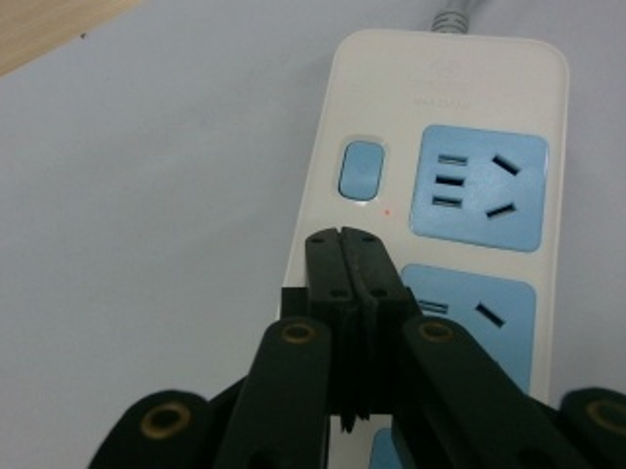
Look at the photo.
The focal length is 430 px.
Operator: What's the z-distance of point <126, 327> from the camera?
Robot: I'd say 15 cm.
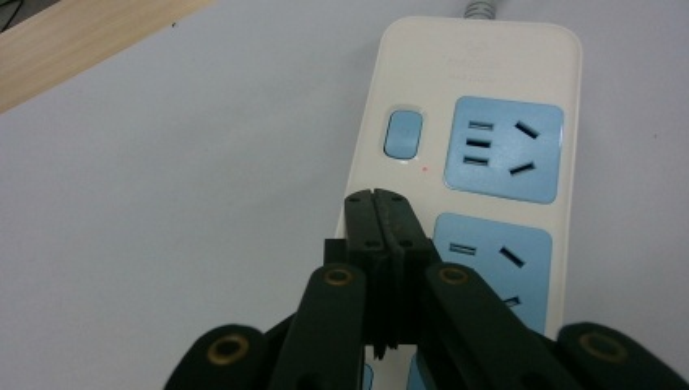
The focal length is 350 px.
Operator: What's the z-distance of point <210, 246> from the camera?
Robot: I'd say 16 cm.
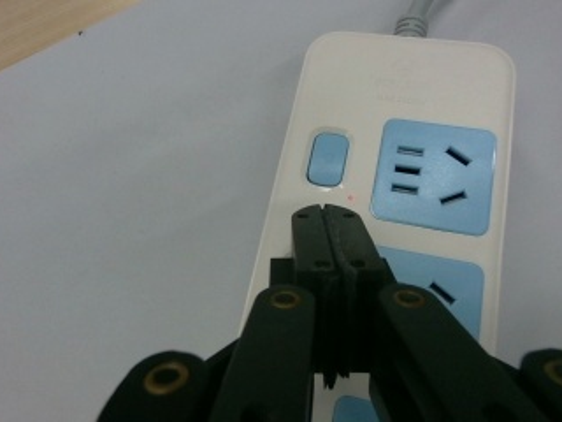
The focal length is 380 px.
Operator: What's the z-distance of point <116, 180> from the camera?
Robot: I'd say 17 cm.
